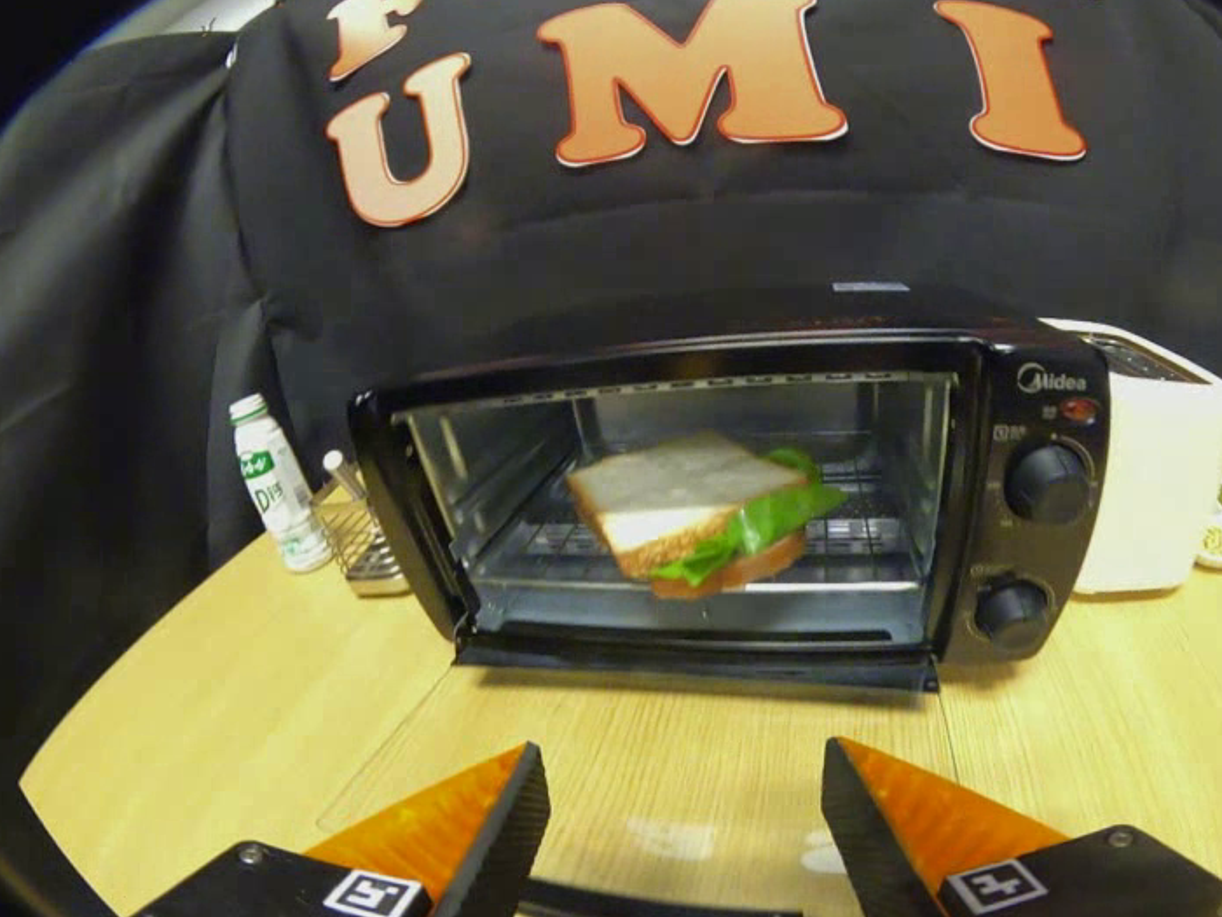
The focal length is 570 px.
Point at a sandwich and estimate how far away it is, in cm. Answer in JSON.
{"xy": [700, 509], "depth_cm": 26.2}
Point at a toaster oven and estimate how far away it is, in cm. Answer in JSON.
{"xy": [948, 416], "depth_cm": 20.1}
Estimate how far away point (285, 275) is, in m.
0.719
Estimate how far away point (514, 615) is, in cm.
33.1
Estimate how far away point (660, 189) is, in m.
0.561
